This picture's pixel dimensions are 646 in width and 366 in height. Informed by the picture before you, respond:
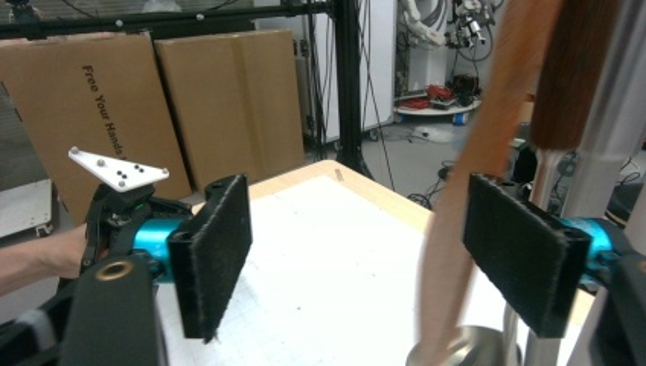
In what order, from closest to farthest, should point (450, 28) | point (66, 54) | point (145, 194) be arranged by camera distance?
point (145, 194)
point (66, 54)
point (450, 28)

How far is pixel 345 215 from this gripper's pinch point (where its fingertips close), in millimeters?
516

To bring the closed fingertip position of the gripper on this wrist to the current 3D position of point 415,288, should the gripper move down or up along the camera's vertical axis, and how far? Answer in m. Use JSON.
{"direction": "down", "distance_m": 0.136}

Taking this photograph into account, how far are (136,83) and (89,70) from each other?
21.1 cm

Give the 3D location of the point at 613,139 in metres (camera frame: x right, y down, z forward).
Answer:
(0.116, -0.017, 0.131)

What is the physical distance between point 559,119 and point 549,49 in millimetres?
25

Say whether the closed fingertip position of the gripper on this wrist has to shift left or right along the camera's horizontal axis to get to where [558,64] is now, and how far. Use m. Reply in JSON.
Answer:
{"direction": "right", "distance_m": 0.071}

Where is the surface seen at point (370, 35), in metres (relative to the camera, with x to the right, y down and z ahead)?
(0.350, -1.070, 2.396)

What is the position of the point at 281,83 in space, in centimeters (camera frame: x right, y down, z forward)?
(-27.1, -65.0, 214.7)

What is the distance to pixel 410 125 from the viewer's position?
303.8 centimetres

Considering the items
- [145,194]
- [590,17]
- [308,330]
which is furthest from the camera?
[308,330]

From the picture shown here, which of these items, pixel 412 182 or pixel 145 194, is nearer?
pixel 145 194

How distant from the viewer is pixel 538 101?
0.399ft

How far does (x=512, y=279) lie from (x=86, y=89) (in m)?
2.054

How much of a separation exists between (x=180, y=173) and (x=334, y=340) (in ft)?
6.322

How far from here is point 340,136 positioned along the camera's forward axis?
5.497 feet

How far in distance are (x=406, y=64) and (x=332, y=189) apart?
2912mm

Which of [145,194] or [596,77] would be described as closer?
[596,77]

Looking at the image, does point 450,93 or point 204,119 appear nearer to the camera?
point 204,119

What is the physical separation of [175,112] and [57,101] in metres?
0.539

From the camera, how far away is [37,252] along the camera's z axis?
14.58 inches

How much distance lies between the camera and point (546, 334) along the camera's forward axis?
0.069 metres

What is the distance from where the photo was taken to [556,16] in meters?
0.105

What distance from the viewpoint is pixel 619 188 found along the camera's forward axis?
3.348 ft

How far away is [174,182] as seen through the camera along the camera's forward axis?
207.2 cm

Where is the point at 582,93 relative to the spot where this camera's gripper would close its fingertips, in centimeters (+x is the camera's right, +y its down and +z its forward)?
(7.9, -3.9, -0.1)

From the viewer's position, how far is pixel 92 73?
5.372 ft
